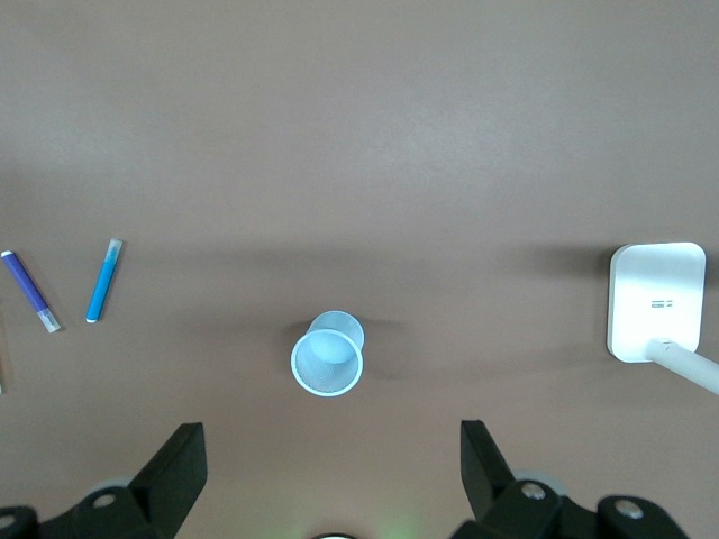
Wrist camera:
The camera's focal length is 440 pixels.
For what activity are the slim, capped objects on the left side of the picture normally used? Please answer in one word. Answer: Drawing
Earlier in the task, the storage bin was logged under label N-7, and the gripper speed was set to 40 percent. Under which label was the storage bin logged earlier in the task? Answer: Label N-7
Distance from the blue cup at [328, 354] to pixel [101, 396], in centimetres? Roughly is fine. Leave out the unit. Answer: 37
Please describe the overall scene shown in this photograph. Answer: The photograph looks down on a plain, greyish-beige surface holding a few scattered objects. Two capped markers, one purple and one blue, lie on the left, a light blue cup is near the centre, and a white device with a rounded square body and an arm-like extension is on the right. Two black gripper fingers are visible along the bottom edge.
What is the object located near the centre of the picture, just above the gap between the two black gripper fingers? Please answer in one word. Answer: Cup
